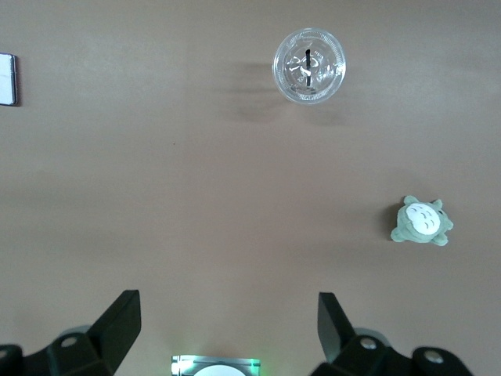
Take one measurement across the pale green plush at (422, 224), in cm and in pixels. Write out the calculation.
Physical size ~ 7.3 cm
Endpoints: (420, 242), (425, 203)
Size in pixels = sqrt((425 - 420)**2 + (242 - 203)**2) = 39 px
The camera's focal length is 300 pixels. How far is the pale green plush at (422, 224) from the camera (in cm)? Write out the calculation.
Depth = focal length * physical size / size in pixels = 300 * 7.3 / 39 = 56.2 cm
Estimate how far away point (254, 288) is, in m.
0.64
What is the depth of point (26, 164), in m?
0.57
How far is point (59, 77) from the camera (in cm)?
54.1
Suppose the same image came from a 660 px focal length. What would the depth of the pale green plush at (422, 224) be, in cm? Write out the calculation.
Depth = focal length * physical size / size in pixels = 660 * 7.3 / 39 = 123.5 cm
